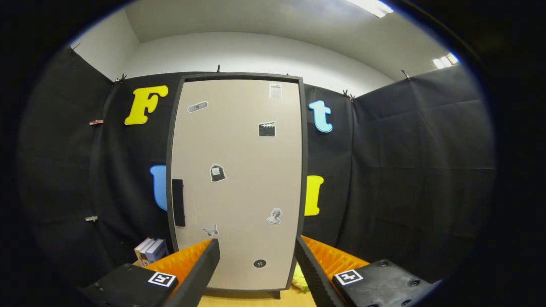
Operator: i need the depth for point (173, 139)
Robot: ~389 millimetres
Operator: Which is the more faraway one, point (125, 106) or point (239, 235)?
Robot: point (125, 106)
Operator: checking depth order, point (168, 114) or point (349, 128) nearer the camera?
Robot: point (168, 114)
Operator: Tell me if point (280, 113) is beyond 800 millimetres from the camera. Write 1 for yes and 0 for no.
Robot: 0
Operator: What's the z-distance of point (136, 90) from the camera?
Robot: ~752 millimetres
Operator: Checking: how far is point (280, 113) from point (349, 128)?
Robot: ~896 millimetres
